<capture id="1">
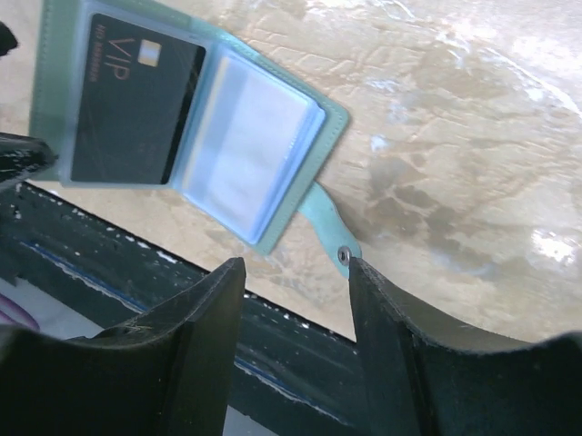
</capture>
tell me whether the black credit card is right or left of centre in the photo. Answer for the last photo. left
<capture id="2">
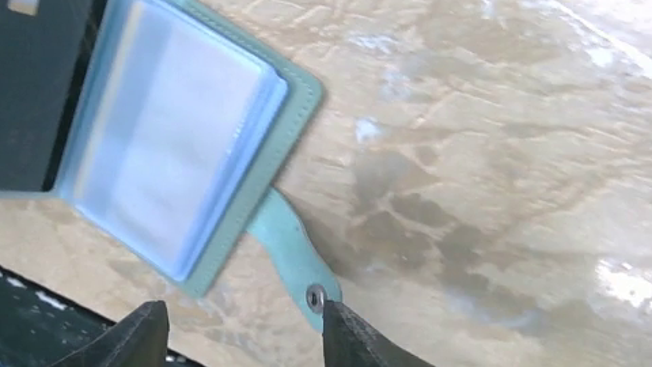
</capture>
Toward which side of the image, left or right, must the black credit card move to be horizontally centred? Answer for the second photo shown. right
